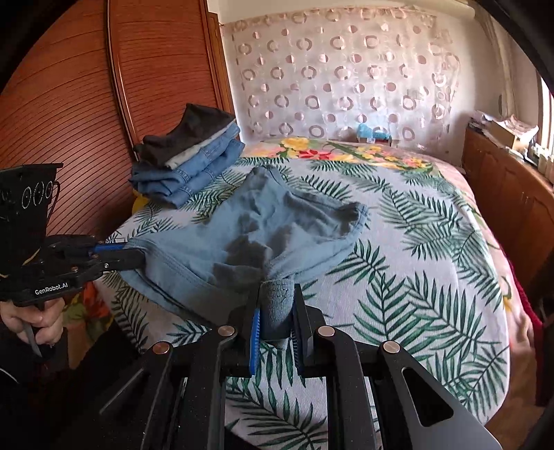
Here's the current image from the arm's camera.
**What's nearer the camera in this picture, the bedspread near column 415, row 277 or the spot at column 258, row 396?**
the spot at column 258, row 396

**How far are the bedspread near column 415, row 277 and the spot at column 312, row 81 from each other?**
223.6 cm

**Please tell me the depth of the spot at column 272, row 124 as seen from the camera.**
224.4 cm

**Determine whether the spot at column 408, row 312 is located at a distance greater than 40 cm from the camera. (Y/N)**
N

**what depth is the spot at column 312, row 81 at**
174.4 cm

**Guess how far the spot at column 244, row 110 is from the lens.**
225.2 cm

